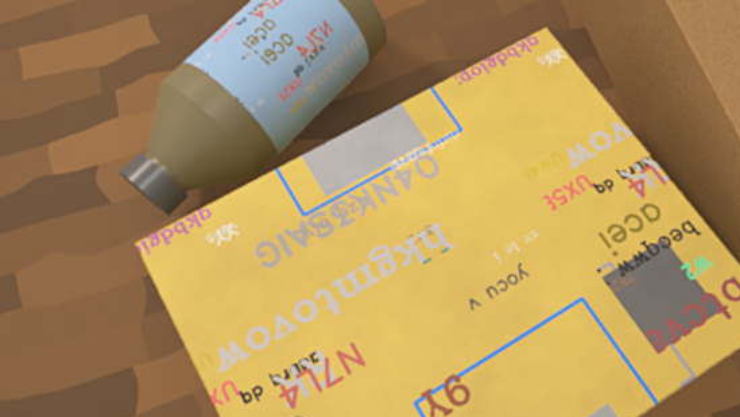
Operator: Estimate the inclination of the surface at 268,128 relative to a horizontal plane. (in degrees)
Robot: 68
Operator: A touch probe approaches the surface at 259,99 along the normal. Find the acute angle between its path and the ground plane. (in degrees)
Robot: 48
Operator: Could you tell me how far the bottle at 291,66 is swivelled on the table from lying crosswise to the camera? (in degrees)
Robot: 49
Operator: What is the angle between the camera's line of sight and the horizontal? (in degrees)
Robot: 66
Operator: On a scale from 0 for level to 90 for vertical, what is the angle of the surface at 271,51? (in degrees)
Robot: 21
